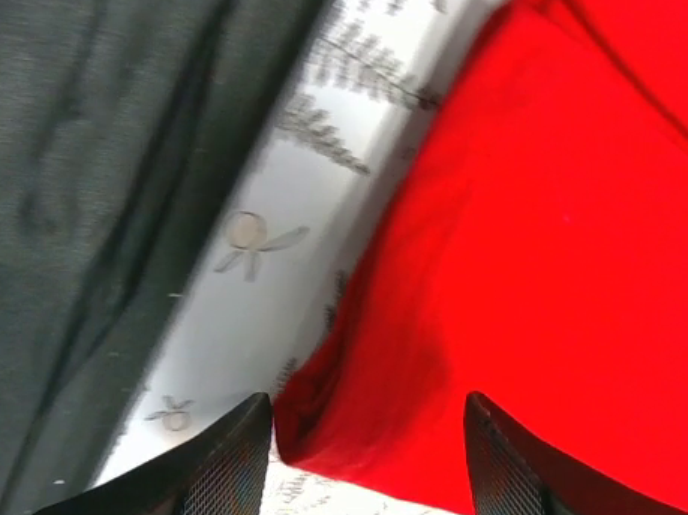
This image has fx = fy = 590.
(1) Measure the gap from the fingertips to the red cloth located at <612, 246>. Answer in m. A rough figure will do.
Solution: 0.08 metres
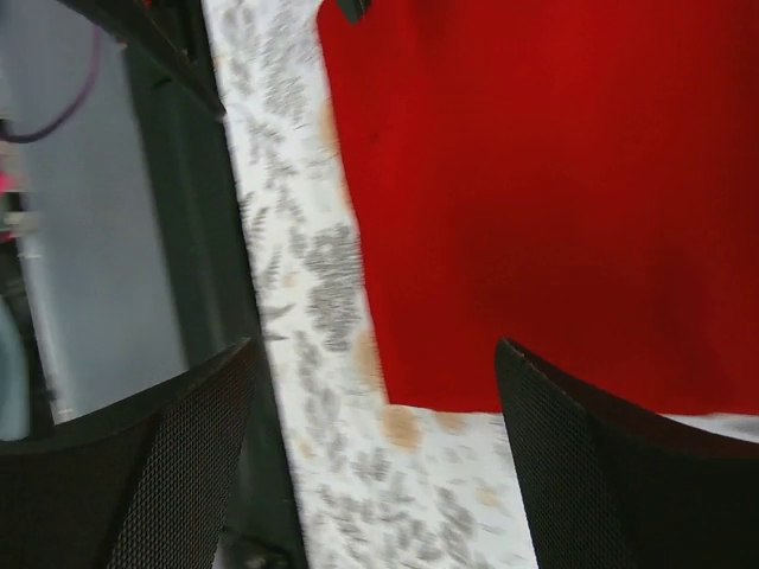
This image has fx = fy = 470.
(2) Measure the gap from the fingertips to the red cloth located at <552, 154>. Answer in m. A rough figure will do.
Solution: 0.12 metres
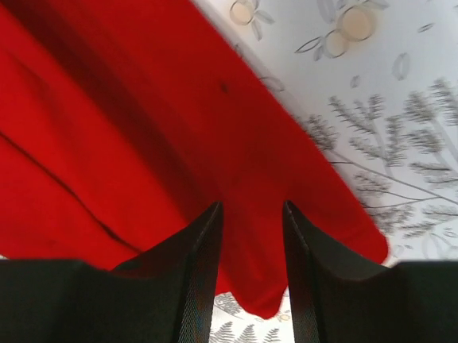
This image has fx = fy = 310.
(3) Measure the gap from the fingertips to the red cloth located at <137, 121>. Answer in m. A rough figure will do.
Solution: 0.07 metres
